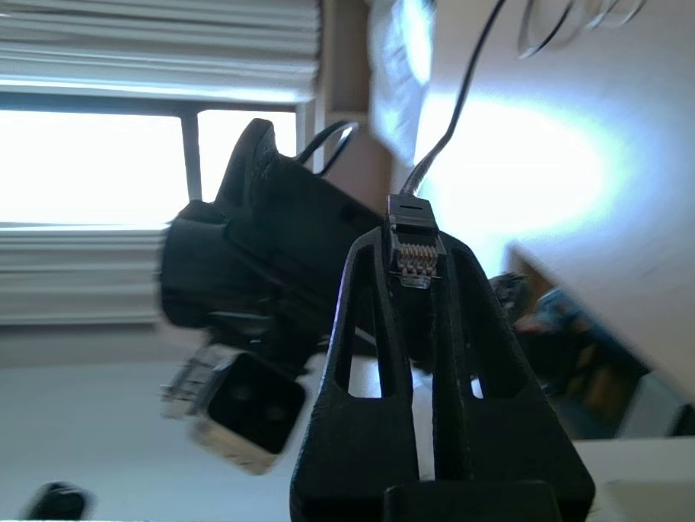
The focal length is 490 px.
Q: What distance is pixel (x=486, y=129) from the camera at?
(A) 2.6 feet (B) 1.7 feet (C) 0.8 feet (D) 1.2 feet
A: A
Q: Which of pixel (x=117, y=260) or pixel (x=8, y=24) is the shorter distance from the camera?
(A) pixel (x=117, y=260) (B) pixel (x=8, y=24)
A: B
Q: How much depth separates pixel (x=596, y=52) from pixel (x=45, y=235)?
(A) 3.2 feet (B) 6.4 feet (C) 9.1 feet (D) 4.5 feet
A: B
